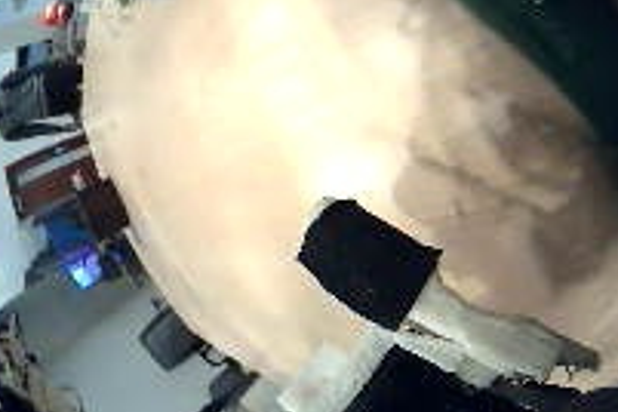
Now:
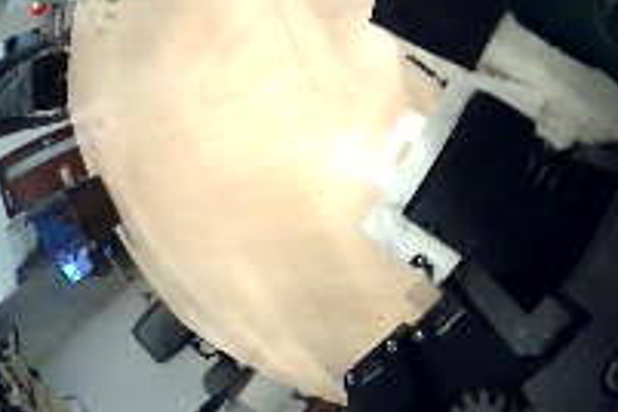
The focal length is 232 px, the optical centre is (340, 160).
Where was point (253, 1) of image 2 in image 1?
[253, 11]
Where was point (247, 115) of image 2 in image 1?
[248, 112]
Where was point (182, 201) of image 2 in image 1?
[189, 198]
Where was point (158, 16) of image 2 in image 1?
[169, 25]
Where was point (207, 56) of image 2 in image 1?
[213, 61]
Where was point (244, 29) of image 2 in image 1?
[245, 35]
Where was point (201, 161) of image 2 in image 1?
[207, 158]
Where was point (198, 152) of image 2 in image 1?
[204, 149]
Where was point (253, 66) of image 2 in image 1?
[253, 67]
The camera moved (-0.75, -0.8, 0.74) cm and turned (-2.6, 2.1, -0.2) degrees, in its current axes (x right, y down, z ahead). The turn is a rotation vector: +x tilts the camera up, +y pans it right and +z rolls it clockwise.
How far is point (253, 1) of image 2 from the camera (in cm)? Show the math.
Same point in image 1: (253, 11)
Lens distortion: too large to triangulate
Estimated depth ≈ 7.0 cm
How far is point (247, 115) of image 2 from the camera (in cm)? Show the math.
Same point in image 1: (248, 112)
Lens distortion: small
With the camera's turn undone = (248, 112) rotated by (2.6, -2.1, 0.2) degrees = (237, 100)
Disparity in y = 100 − 115 = -15 px
Pixels from centre = 100 − 160 = -60 px
Depth = (focal length × move down − pixels from centre × move ahead) / disparity = (232 × (-0.8) − (-60) × 0.74) / (-15) = (-185.6 − (-44.4)) / (-15) = -141.2 / (-15) = 9.4 cm
